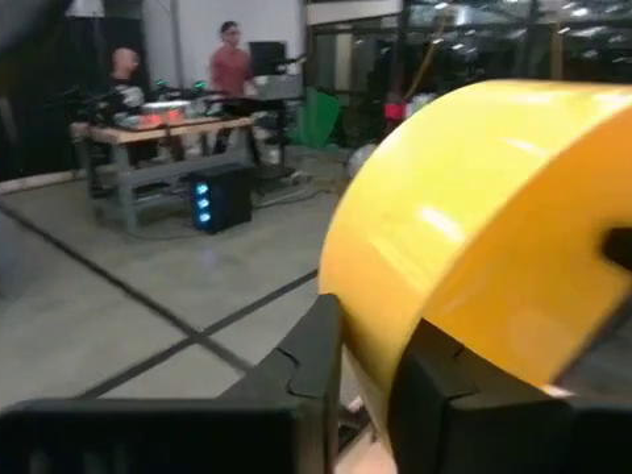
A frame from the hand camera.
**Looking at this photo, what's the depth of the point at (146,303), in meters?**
2.631 m

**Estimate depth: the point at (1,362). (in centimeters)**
208.8 cm

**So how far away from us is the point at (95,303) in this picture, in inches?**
103.1 in

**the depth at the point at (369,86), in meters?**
5.249 m

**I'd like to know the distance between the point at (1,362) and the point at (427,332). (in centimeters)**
261.8 cm

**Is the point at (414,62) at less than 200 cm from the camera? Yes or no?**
No

